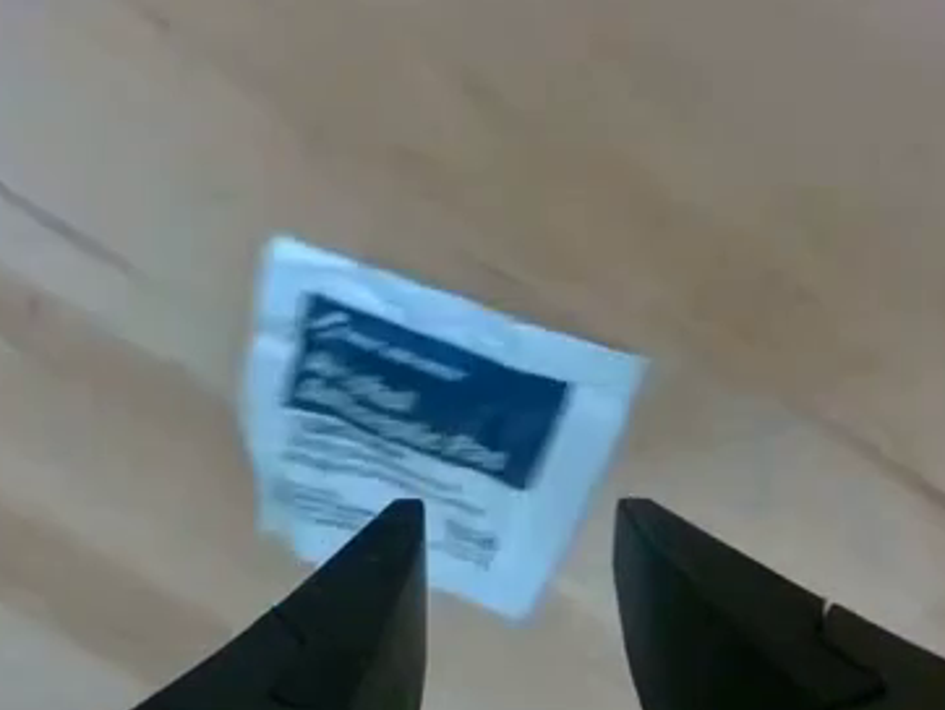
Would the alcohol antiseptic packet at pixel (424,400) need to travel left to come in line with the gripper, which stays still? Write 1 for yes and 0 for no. 0
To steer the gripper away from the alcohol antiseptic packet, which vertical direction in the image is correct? Down.
